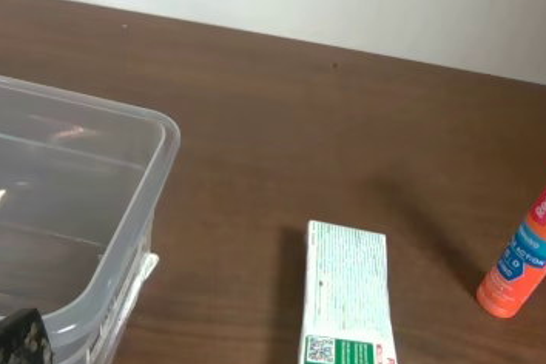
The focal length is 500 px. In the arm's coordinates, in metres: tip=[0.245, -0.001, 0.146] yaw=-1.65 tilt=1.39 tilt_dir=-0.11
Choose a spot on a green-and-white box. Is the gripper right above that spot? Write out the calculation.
Green-and-white box: at (347, 326)
Where the gripper would land: below the image
Gap right in the image ~ 0.056 m
Gap up in the image ~ 0.100 m
Image right, in the arm's axes = (cos(yaw), sin(yaw)) = (cos(-1.65), sin(-1.65)) = (-0.079, -0.997)
Image up, in the arm's axes = (-sin(yaw), cos(yaw)) = (0.997, -0.079)
Move = gap right * image right + gap up * image up = 0.056 * (-0.079, -0.997) + 0.100 * (0.997, -0.079) = (0.095, -0.064) m
Target = tip + move = (0.245, -0.001) + (0.095, -0.064) = (0.340, -0.065) m
Length of the move = sqrt(0.095**2 + (-0.064)**2) = 0.115 m
Lined up (within 0.02 m)? 0.115 >= 0.02, so no
